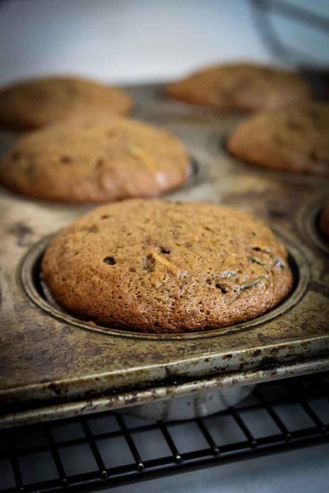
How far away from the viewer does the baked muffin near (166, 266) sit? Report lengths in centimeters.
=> 23.3 centimeters
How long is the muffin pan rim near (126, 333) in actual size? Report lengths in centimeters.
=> 7.3 centimeters
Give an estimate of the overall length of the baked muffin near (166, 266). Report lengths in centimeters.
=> 6.6 centimeters
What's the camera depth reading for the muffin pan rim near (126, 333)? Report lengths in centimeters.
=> 22.3 centimeters
